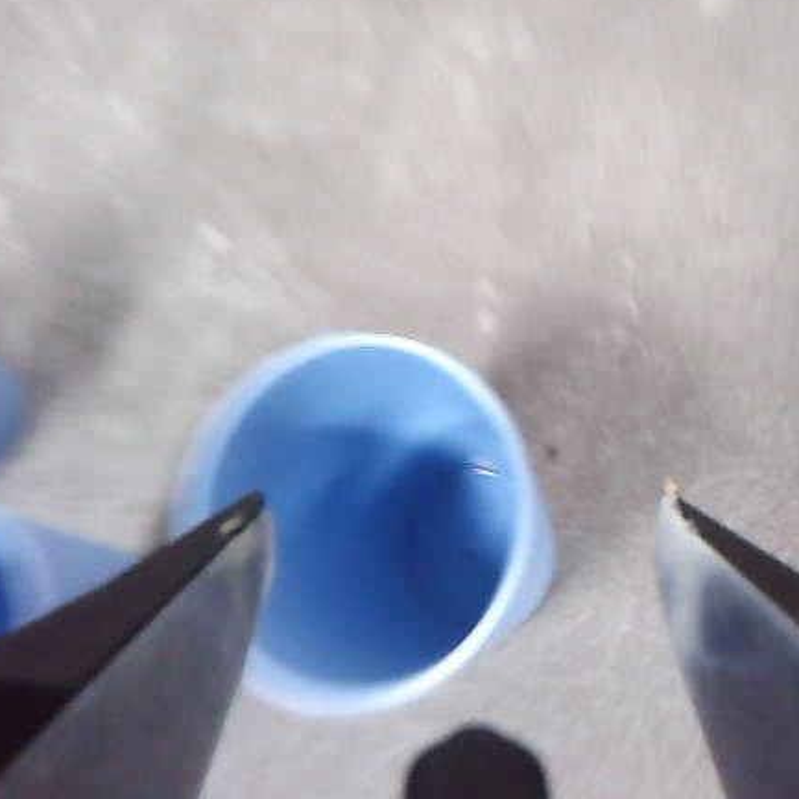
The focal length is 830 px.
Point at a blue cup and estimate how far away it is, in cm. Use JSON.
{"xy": [384, 456], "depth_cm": 25.6}
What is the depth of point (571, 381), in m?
0.287
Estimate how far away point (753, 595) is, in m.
0.098
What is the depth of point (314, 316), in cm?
32.5
